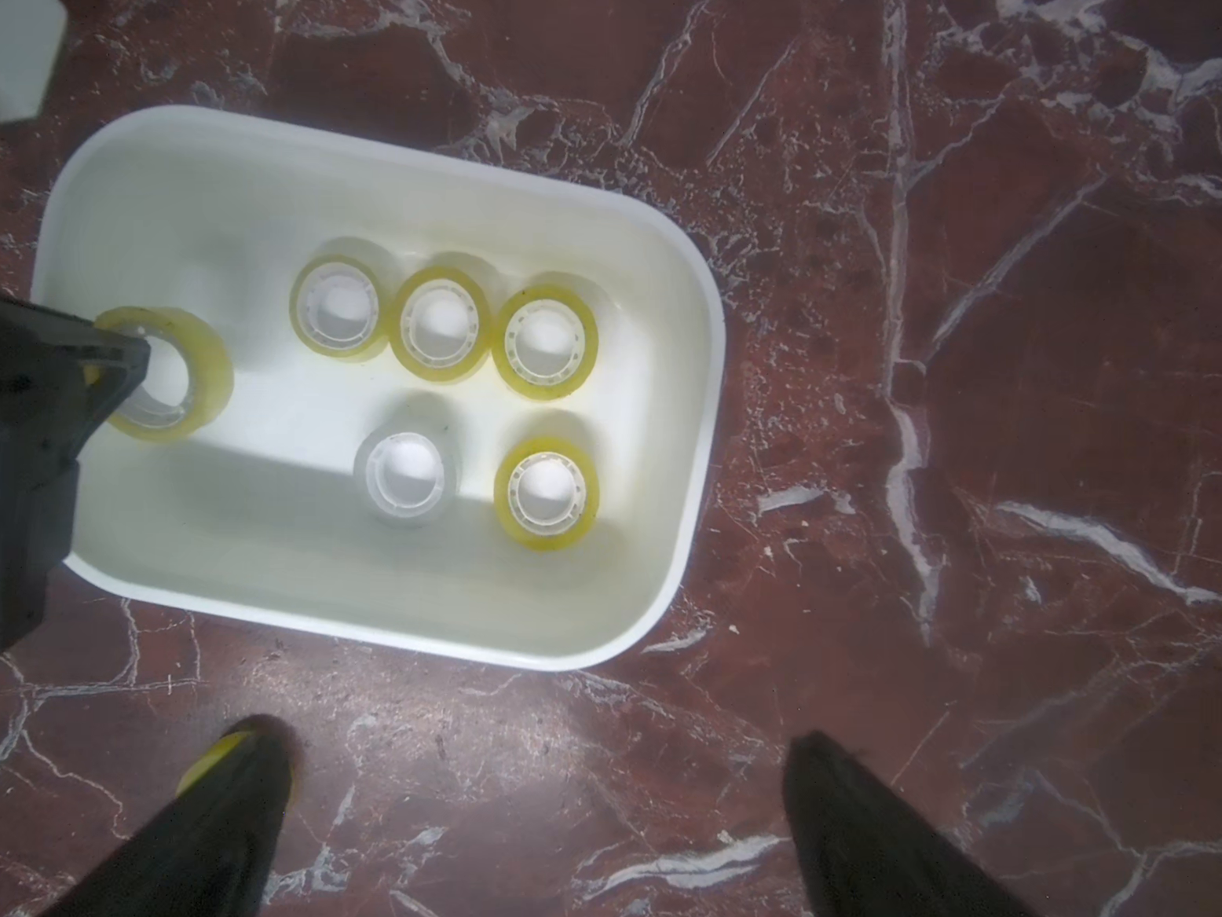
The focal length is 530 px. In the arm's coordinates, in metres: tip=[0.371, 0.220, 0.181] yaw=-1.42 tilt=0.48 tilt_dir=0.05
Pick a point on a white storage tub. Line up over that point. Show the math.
White storage tub: at (224, 522)
Where the gripper would land: (520, 576)
Error right in the image ~ -0.137 m
Error up in the image ~ 0.024 m
Image right, in the arm's axes = (cos(yaw), sin(yaw)) = (cos(-1.42), sin(-1.42)) = (0.150, -0.989)
Image up, in the arm's axes = (-sin(yaw), cos(yaw)) = (0.989, 0.150)
Move = error right * image right + error up * image up = -0.137 * (0.150, -0.989) + 0.024 * (0.989, 0.150) = (0.003, 0.139) m
New position = tip + move = (0.371, 0.220) + (0.003, 0.139) = (0.374, 0.359) m
Length of the move = sqrt(0.003**2 + 0.139**2) = 0.139 m
Lined up to begin with (within 0.02 m)? 0.139 >= 0.02, so no
